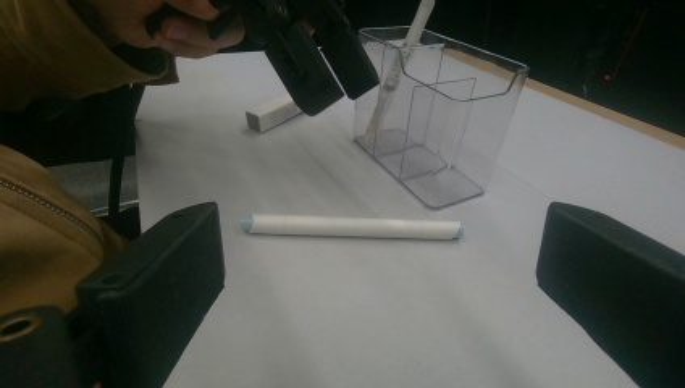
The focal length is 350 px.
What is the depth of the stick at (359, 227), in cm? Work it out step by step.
True size ≈ 14.5 cm
Endpoints: (243, 224), (462, 231)
Size in pixels = √((462 − 243)² + (231 − 224)²) = 219 px
Depth = focal length × true size / size in pixels = 350 × 14.5 / 219 = 23.2 cm
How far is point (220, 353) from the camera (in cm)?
16.7
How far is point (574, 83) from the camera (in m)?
1.648
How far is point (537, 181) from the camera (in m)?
0.305
